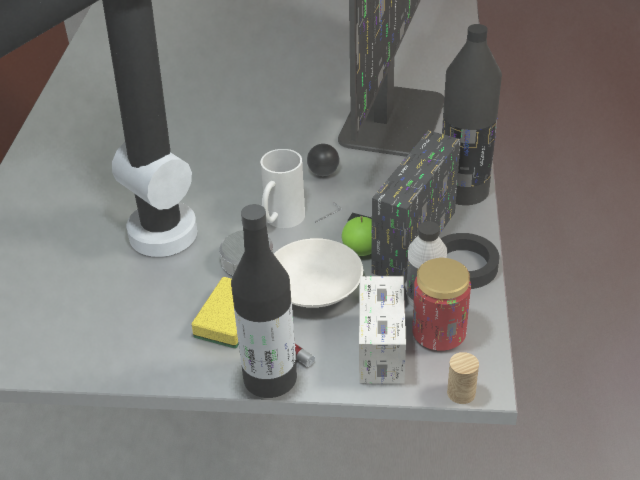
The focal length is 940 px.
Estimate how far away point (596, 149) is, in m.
3.317
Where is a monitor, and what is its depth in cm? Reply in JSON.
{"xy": [369, 68], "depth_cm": 150.5}
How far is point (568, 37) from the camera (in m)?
3.928
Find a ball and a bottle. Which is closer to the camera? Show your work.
Ball: pixel (323, 159), depth ≈ 163.5 cm
Bottle: pixel (473, 113), depth ≈ 147.8 cm
Depths: 147.8 < 163.5
Closer to the camera: bottle
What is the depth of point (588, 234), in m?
2.972
